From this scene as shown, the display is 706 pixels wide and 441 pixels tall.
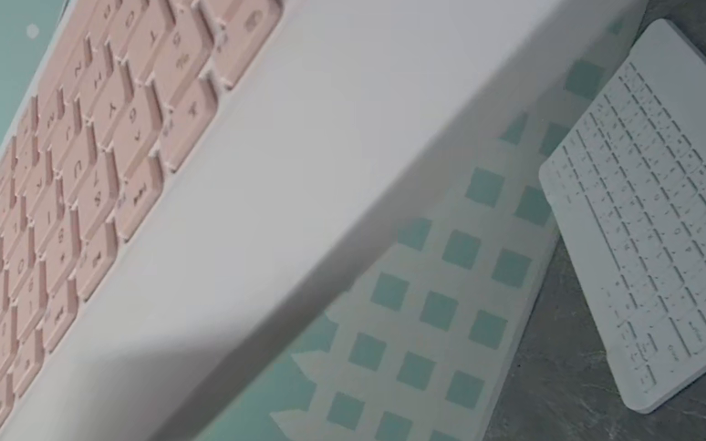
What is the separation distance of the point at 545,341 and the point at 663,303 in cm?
8.0

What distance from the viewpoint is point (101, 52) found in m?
0.150

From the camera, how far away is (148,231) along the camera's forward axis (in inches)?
4.10

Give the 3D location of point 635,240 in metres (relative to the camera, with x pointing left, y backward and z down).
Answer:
(-0.146, -0.418, 0.009)

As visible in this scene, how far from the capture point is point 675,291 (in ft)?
1.272

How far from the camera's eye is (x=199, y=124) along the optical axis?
0.329ft

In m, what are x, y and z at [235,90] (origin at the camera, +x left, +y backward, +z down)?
(0.018, -0.095, -0.019)

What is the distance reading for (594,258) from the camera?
1.402 ft

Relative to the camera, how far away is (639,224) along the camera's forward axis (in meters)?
0.420

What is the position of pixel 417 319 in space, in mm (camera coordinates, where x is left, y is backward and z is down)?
(-48, -600, 81)

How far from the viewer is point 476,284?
605 millimetres

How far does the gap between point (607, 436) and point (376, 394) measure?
0.259 meters

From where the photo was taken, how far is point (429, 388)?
617 mm

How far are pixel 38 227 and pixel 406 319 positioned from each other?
463 millimetres

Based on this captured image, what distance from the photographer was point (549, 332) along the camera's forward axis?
451mm
